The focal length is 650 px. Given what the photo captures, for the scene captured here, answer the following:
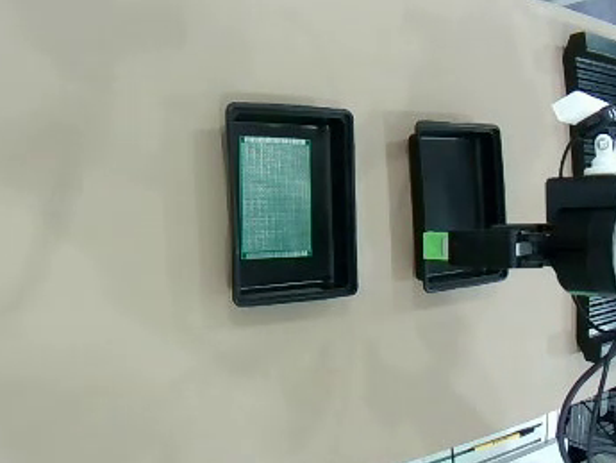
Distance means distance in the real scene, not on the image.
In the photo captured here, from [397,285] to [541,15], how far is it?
0.469 metres

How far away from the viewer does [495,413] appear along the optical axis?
2.659ft

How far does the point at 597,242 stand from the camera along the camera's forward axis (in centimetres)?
42.4

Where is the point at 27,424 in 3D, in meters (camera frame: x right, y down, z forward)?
(-0.245, 0.167, 0.507)

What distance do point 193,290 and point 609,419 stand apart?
205.6 cm

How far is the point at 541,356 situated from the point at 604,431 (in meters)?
1.531

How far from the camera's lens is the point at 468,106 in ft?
2.545

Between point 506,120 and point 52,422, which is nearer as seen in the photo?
point 52,422

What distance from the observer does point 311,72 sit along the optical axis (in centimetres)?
65.8

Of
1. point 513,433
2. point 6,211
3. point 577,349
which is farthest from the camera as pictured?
point 513,433

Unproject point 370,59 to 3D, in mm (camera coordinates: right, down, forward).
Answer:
(71, -191, 697)

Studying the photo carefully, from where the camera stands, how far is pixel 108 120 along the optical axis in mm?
548

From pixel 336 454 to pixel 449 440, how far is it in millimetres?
173

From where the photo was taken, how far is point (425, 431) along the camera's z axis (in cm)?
74.4

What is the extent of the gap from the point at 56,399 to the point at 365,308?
0.338m

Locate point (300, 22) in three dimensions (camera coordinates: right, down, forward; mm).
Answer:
(-5, -219, 651)

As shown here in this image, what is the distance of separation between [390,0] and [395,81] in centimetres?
9.7

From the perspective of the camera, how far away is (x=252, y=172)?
620mm

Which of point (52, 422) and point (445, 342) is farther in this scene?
point (445, 342)

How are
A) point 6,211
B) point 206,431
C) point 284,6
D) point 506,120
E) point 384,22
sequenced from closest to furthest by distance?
point 6,211
point 206,431
point 284,6
point 384,22
point 506,120

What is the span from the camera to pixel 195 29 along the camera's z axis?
591mm

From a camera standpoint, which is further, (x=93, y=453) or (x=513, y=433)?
(x=513, y=433)

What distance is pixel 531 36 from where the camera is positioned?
2.768 feet
